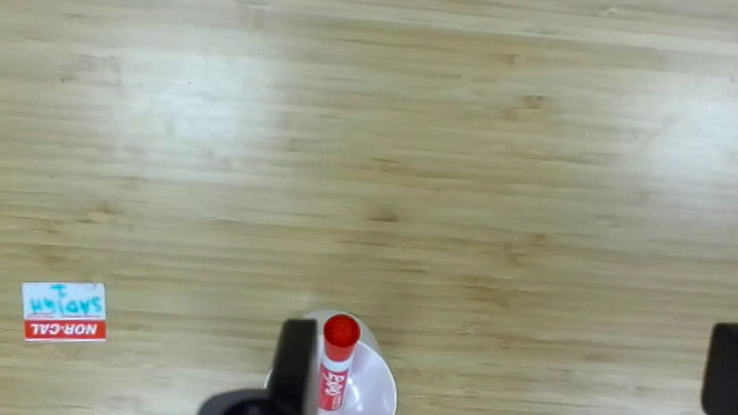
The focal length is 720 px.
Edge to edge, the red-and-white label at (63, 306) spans 0.05 m.
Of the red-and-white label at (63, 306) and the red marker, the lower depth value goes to the red marker.
